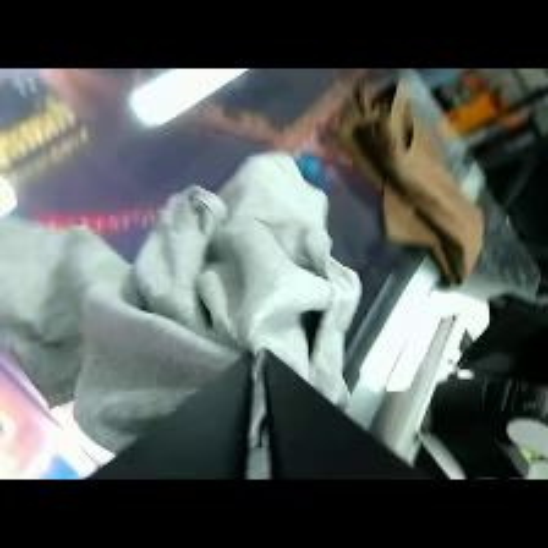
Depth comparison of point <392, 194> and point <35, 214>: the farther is point <392, 194>.
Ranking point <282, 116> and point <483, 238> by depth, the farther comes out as point <483, 238>.
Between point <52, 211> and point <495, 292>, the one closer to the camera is point <52, 211>.
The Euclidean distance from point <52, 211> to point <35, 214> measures 0.6 inches.
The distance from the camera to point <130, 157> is 21.9 inches.
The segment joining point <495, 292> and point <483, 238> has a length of 3.9 inches.
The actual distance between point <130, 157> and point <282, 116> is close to 9.7 inches.
